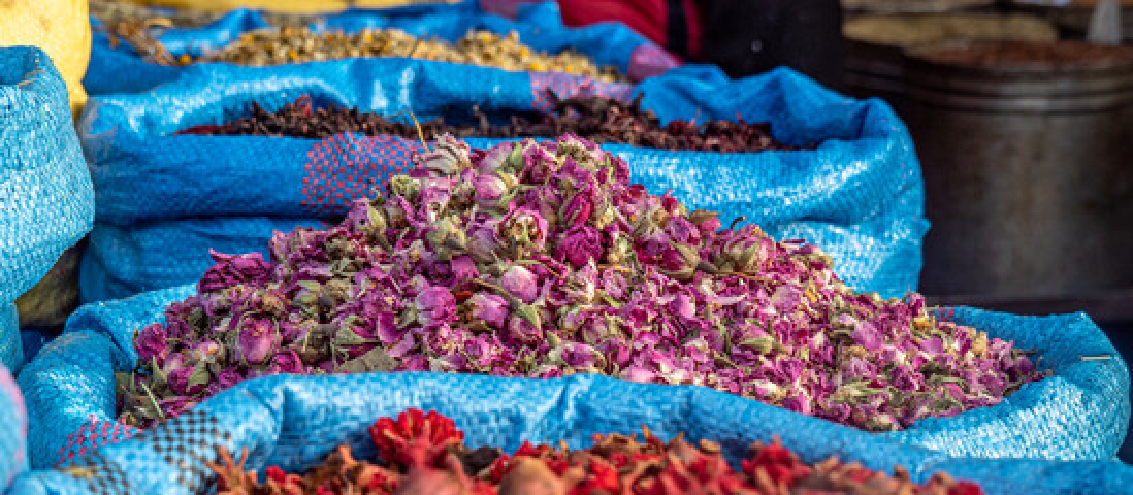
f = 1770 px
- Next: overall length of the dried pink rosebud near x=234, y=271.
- About 3.5 centimetres
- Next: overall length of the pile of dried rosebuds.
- About 41.7 centimetres
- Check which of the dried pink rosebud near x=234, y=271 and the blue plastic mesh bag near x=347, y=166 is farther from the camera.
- The blue plastic mesh bag
